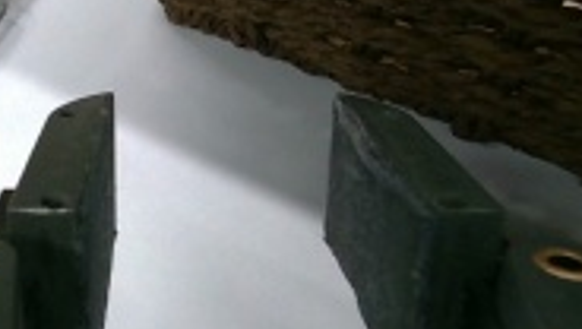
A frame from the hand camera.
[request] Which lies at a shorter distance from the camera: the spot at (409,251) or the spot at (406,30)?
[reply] The spot at (409,251).
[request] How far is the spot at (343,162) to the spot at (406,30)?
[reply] 5.3 centimeters.
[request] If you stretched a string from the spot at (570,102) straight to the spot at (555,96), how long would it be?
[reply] 0.3 centimeters.
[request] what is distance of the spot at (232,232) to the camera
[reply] 15.1 centimeters.
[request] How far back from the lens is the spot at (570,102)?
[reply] 13.8 centimeters.
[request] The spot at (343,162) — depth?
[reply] 9.9 centimeters.
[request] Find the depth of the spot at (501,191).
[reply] 15.7 centimeters.
